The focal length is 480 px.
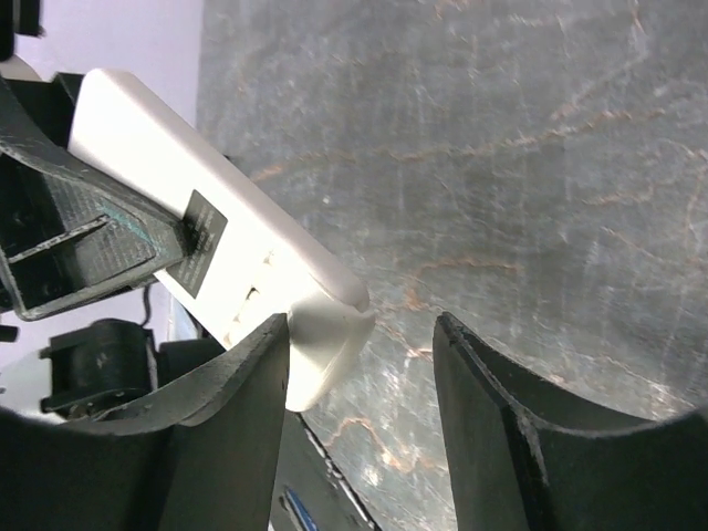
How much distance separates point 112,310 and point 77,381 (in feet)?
1.18

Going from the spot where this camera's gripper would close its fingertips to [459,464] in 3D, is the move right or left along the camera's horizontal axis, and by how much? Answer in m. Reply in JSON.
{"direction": "right", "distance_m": 0.021}

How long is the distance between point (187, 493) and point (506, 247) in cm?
15.3

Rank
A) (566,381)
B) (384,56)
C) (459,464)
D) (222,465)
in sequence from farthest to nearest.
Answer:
(384,56) > (566,381) > (459,464) > (222,465)

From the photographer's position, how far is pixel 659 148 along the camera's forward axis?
137 mm

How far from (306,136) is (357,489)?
0.767ft

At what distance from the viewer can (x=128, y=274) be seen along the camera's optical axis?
168mm

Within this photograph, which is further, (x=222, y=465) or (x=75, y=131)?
(x=75, y=131)

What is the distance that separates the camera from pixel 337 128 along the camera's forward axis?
30.0 cm

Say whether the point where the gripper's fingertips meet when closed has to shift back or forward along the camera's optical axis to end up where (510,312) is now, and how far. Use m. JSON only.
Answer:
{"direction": "forward", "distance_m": 0.037}

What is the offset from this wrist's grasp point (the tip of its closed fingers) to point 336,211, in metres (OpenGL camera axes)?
(-0.013, 0.051, -0.153)

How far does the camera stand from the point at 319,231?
32.4 centimetres

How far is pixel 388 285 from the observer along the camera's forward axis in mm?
257

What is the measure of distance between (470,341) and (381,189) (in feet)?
0.52

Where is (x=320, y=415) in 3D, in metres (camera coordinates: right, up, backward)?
(-0.023, -0.103, -0.328)

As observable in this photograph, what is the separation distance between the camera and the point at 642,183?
14.2 cm

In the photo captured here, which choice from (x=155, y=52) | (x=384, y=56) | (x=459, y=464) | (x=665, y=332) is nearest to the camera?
(x=459, y=464)

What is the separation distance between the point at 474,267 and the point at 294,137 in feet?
0.66

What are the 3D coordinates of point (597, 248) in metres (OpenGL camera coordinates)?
(0.081, 0.006, -0.155)

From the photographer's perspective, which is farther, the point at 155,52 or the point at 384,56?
the point at 155,52

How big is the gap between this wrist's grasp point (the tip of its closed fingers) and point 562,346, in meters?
0.07

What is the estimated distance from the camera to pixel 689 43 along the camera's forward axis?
0.427 feet

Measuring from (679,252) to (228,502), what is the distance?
0.13 metres

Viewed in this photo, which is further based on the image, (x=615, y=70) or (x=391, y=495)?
(x=391, y=495)

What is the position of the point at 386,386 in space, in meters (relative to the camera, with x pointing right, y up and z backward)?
(0.018, -0.066, -0.260)

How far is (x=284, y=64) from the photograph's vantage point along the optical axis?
0.36 m

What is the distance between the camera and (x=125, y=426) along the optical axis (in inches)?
2.42
